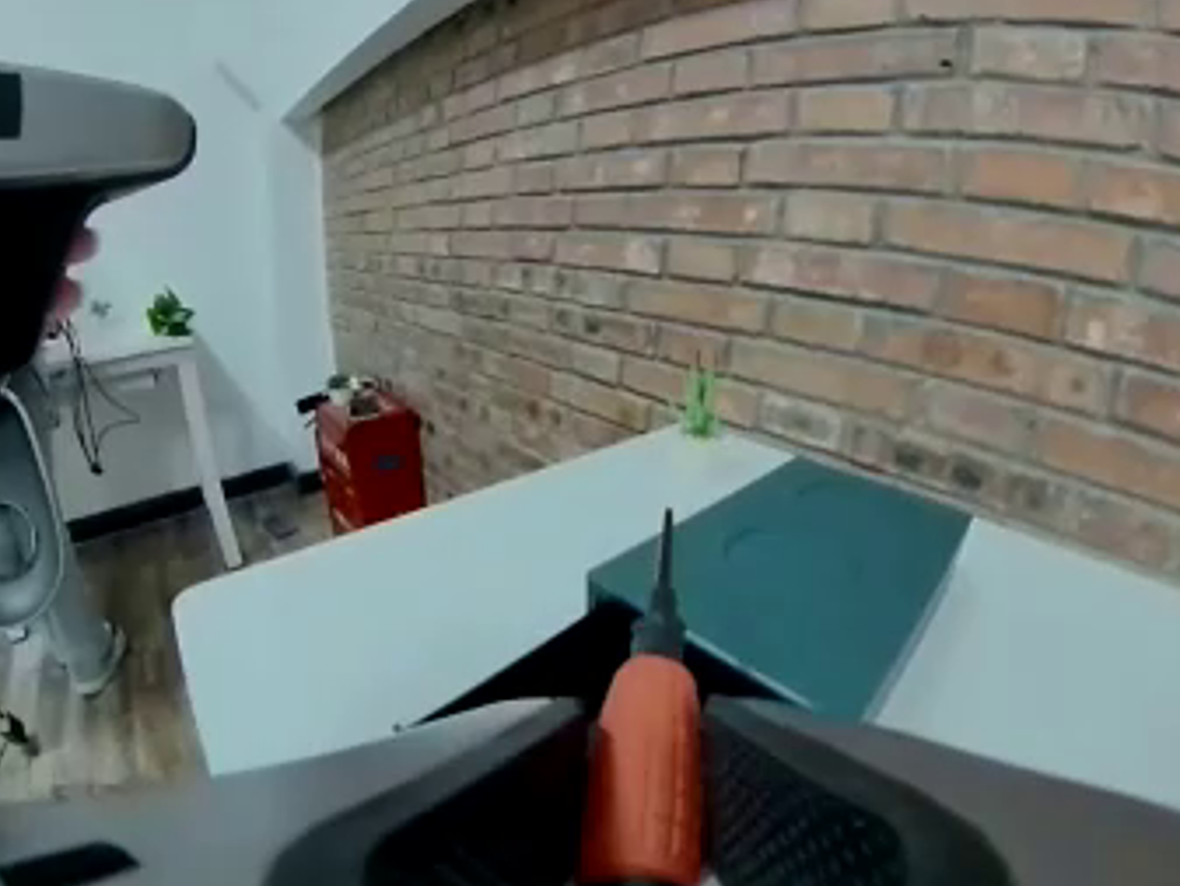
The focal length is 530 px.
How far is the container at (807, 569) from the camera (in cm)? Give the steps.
True size ~ 14.5 cm
Edge pixels: (681, 525), (927, 627)
Size in the image = sqrt((927 - 681)**2 + (627 - 525)**2) = 266 px
Depth = focal length * true size / size in the image = 530 * 14.5 / 266 = 28.9 cm
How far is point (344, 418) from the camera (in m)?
1.233
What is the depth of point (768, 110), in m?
0.529
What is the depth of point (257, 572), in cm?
32.9
